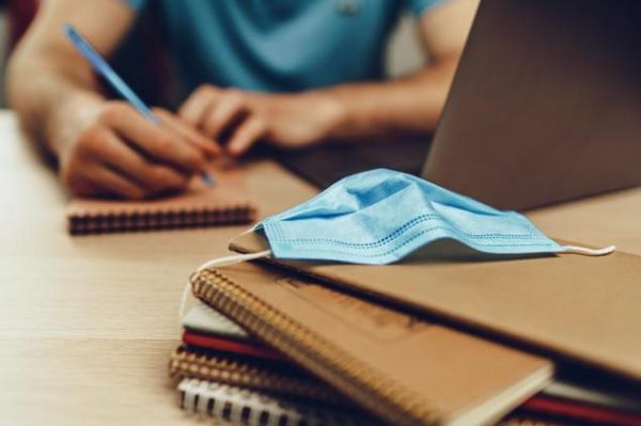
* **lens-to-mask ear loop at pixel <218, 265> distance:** 57.4 cm
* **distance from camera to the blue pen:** 85.2 cm
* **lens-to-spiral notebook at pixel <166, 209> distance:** 76.3 cm
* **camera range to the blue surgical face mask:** 58.7 cm
